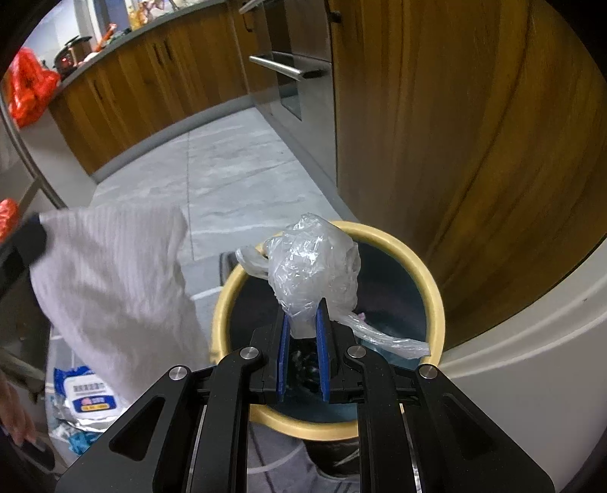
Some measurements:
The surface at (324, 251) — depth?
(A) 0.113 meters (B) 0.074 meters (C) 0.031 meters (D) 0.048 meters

(A) 0.113 meters

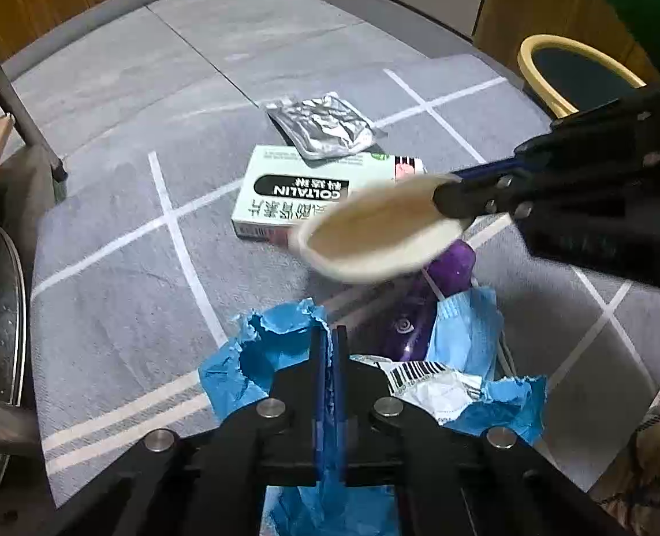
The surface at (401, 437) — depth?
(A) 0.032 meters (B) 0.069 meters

(B) 0.069 meters

